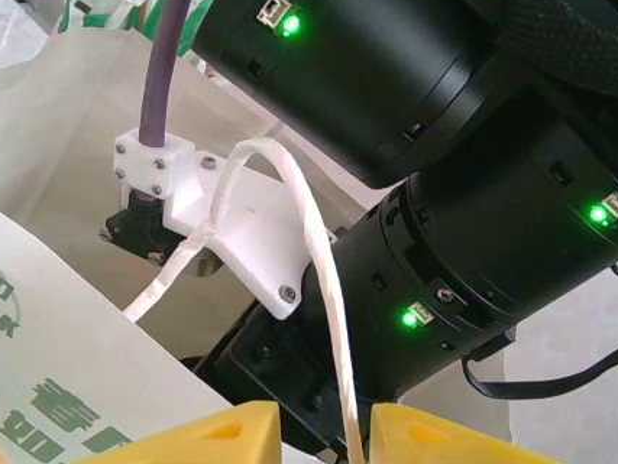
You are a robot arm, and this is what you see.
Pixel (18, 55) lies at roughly 586 mm from the camera.
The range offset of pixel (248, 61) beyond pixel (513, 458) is 58 mm.
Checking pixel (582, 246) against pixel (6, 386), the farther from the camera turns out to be pixel (6, 386).
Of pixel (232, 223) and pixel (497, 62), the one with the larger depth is pixel (232, 223).
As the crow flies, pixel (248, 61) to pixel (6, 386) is 125 mm.
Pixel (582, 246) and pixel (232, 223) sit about 109 mm from each other.
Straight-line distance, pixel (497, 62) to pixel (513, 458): 87 mm.
